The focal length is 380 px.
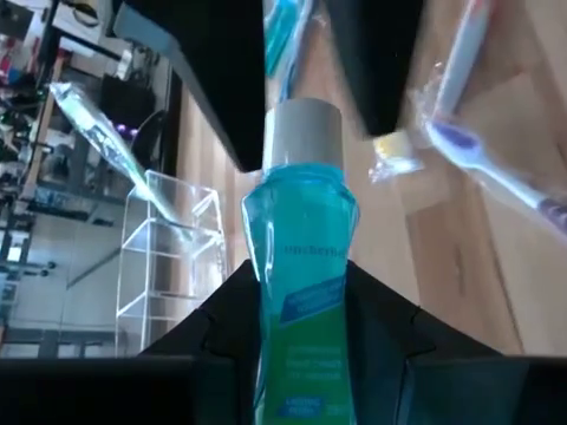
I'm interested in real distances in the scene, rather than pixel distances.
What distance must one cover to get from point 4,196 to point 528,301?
3927 mm

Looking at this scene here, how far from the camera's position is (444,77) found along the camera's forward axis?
8.44 inches

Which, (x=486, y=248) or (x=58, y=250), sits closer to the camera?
(x=486, y=248)

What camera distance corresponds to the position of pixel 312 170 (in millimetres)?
96

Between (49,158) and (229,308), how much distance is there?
3.547 meters

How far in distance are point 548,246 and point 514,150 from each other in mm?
49

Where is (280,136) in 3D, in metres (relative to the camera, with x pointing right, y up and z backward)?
(-0.001, 0.020, -0.102)

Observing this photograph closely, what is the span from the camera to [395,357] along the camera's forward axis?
6.9 cm

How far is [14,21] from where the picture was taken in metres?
3.341

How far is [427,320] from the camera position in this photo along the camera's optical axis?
7.0 cm

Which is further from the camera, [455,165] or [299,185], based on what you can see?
[455,165]

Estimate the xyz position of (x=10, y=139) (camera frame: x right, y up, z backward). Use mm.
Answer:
(-2338, 621, -3145)

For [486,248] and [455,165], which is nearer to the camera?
[486,248]

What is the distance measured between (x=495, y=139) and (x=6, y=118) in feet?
12.798

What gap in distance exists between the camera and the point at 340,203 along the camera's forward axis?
9.6 centimetres

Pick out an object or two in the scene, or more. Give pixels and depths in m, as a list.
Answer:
- tube [299,278]: 0.087 m

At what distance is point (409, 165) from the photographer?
23.2 cm

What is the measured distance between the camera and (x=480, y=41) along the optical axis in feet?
0.694
